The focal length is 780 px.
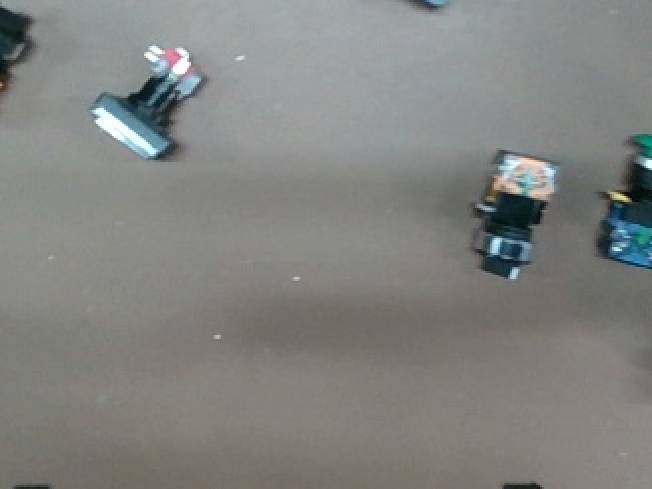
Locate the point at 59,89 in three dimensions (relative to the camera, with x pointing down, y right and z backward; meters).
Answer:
(-0.098, -0.168, -0.486)

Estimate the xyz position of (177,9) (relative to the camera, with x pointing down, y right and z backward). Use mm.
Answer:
(-145, -91, -473)

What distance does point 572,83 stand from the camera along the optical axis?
18.79 inches

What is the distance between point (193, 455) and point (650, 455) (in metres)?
0.316

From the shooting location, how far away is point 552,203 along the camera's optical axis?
0.495 metres

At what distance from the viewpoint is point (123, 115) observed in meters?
0.460

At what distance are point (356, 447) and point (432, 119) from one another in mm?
230

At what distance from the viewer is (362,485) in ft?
1.793

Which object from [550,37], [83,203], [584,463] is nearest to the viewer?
[550,37]

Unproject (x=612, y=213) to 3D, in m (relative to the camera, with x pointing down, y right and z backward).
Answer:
(-0.020, 0.180, -0.486)

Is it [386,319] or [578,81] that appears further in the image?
[386,319]

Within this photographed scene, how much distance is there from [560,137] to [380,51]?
125 mm

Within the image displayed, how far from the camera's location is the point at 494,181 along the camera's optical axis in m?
0.478

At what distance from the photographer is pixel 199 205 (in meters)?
0.502

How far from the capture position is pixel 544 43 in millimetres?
472

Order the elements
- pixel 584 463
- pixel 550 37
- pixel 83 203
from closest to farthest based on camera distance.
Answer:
1. pixel 550 37
2. pixel 83 203
3. pixel 584 463

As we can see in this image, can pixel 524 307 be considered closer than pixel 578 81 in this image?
No

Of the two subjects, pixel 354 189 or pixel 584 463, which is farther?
pixel 584 463

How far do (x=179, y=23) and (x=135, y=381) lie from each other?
0.241 metres

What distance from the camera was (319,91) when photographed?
0.483 metres

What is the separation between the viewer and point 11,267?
515 millimetres

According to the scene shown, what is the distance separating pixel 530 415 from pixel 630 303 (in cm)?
10.1

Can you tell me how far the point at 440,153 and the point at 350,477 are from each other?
0.234 meters
